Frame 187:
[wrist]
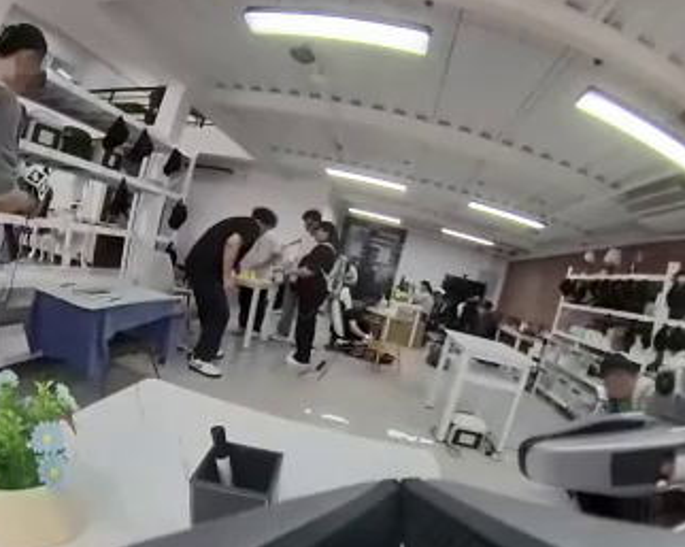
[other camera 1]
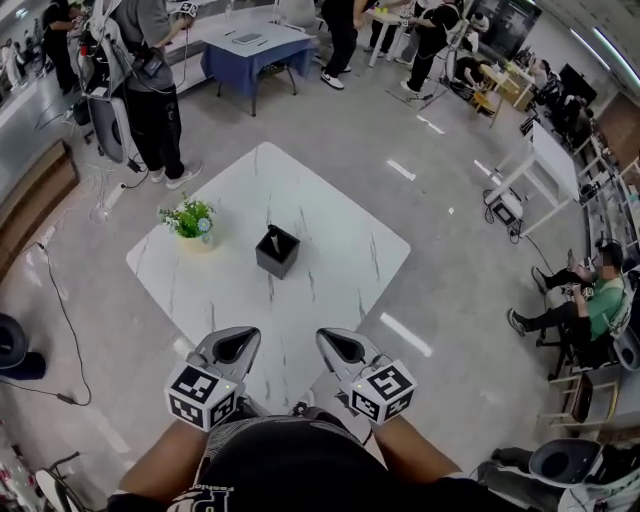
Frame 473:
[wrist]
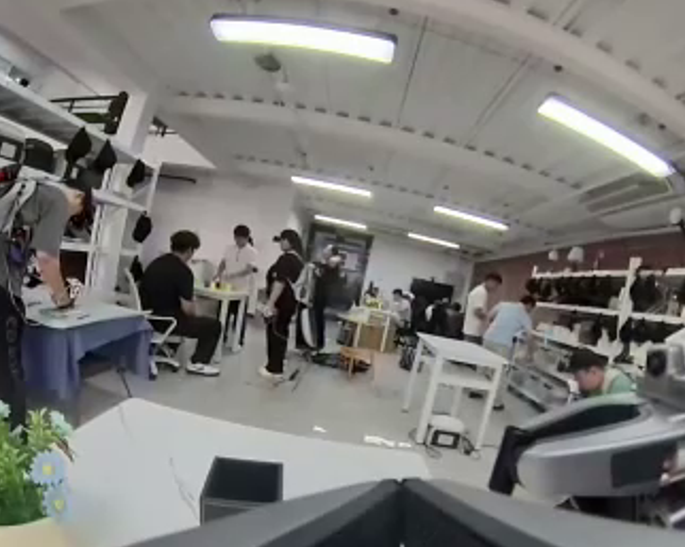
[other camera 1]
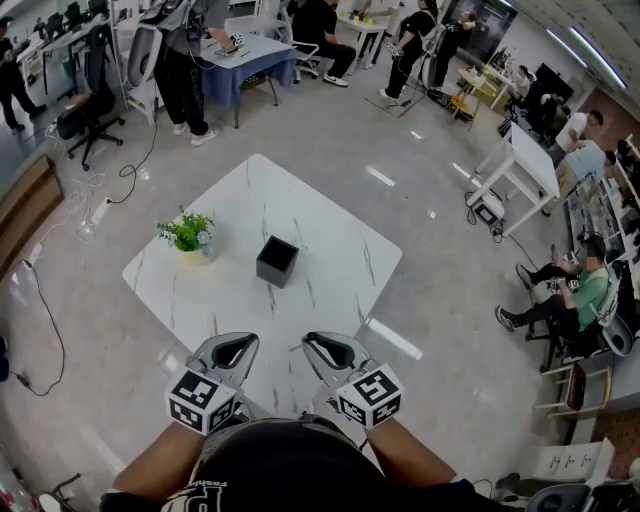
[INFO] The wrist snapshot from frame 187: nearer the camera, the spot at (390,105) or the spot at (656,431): the spot at (656,431)
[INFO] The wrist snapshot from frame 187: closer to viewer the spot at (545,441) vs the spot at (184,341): the spot at (545,441)
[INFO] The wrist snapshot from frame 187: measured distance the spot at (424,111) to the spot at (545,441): 3.64 m
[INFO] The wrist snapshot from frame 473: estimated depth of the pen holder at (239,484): 0.35 m
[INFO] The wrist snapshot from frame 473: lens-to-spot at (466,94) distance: 2.55 m
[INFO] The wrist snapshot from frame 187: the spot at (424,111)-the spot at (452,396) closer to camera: the spot at (452,396)
